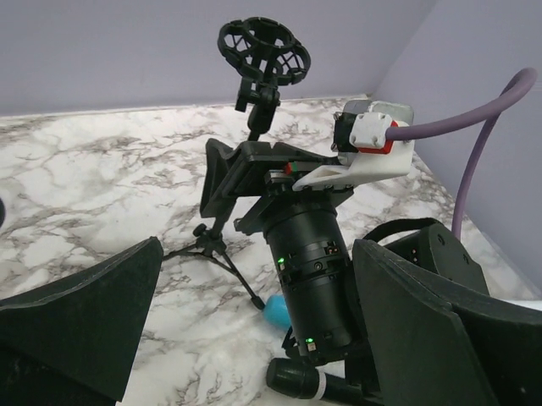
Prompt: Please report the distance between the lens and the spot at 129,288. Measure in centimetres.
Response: 11.5 centimetres from the camera.

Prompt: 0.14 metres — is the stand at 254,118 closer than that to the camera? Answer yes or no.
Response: no

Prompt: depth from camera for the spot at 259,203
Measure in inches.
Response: It's roughly 9.9 inches from the lens.

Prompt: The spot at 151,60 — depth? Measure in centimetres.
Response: I'd estimate 57.7 centimetres.

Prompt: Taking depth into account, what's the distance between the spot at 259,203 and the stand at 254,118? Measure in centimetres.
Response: 8.2 centimetres

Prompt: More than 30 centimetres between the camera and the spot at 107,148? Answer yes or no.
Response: yes

